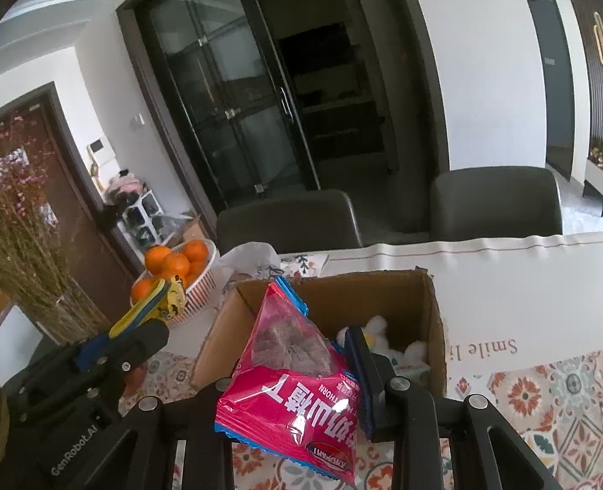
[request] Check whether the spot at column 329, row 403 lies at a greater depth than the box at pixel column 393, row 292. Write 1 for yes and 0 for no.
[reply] 0
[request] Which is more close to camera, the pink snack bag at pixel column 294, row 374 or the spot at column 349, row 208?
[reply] the pink snack bag at pixel column 294, row 374
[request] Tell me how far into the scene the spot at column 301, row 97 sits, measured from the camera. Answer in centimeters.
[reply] 290.0 centimeters
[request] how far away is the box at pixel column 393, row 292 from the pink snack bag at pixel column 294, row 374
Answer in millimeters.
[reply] 226 millimeters
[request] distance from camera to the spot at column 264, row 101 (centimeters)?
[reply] 129.3 centimeters
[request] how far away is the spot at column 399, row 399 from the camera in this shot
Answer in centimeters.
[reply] 6.9 centimeters
